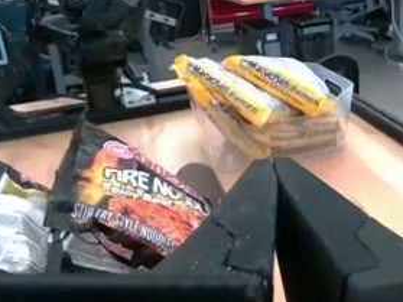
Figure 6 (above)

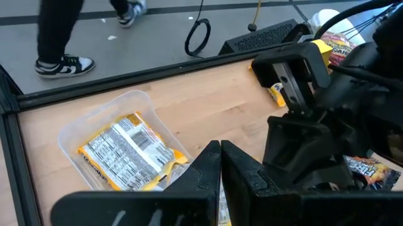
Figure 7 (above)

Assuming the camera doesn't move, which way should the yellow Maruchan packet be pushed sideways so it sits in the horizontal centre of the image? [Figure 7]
Right.

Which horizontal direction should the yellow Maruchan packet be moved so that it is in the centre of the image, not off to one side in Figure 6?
Left.

